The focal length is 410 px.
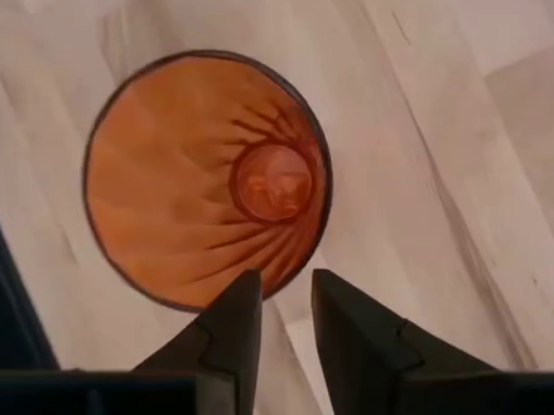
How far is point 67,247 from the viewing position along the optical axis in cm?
32.2

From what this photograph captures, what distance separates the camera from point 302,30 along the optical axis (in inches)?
11.09

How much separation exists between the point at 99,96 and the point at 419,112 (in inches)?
9.19

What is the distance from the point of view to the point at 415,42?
271 mm

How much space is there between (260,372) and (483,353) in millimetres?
155

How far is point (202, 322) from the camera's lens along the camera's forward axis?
0.240 feet

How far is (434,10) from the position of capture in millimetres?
268

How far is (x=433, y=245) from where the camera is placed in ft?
0.91

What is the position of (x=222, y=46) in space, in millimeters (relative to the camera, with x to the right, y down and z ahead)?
(-39, -114, 291)

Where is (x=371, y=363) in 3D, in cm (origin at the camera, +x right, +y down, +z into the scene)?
(1.6, 2.7, 7.1)

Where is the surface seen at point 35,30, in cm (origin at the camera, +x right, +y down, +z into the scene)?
(-19.1, -14.0, 31.5)

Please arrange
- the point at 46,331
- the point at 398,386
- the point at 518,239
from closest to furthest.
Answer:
the point at 398,386 < the point at 518,239 < the point at 46,331

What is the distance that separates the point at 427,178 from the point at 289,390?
0.18m

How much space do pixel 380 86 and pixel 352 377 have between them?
0.23m

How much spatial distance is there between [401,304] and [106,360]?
0.768ft

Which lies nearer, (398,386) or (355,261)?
(398,386)

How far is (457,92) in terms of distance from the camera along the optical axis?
0.883 feet

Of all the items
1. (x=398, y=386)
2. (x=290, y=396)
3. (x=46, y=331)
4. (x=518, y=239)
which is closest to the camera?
(x=398, y=386)

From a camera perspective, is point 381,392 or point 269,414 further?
point 269,414

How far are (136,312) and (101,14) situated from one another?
231 mm

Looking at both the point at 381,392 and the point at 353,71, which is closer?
the point at 381,392

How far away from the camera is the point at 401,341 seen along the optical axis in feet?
0.23

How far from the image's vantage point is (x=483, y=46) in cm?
26.5
